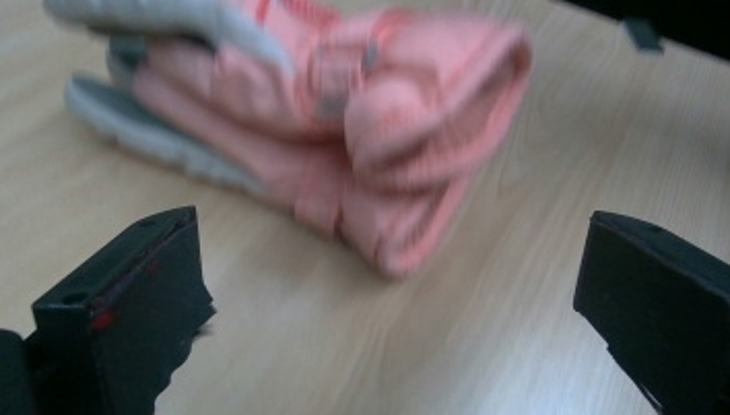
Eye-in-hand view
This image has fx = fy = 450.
Query: How far does the spot at (423,374) lie from the point of view of this shot? Give it in cm.
Result: 19.1 centimeters
Query: How far does the spot at (184,341) lie from the point of view of this shot? Give it in cm.
Result: 8.5 centimeters
Query: How far does the spot at (638,205) lie from the point of view of this shot? Give it in cm.
Result: 26.5 centimeters
Query: How far does the spot at (427,213) lie from the point of view of this shot? Give it in cm.
Result: 21.7 centimeters
Query: How far does the spot at (376,345) lie from the point of view of this shot? Give it in cm.
Result: 19.7 centimeters
Query: How far does the spot at (128,9) lie from the point of view of this shot? Give it in cm.
Result: 20.8 centimeters
